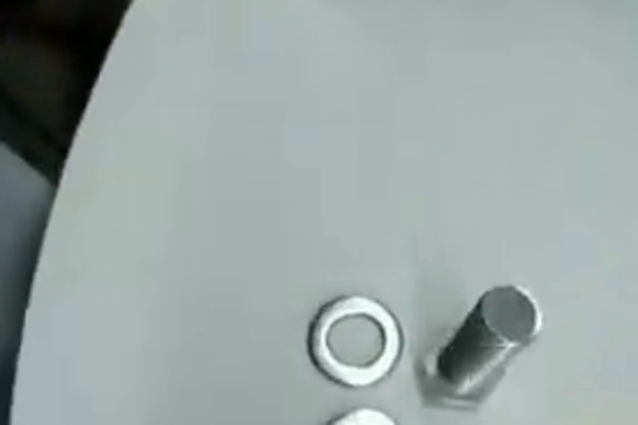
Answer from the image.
width of the washer at [347, 308] in scene	35 mm.
the washer at [347, 308] distance to camera	194 mm.
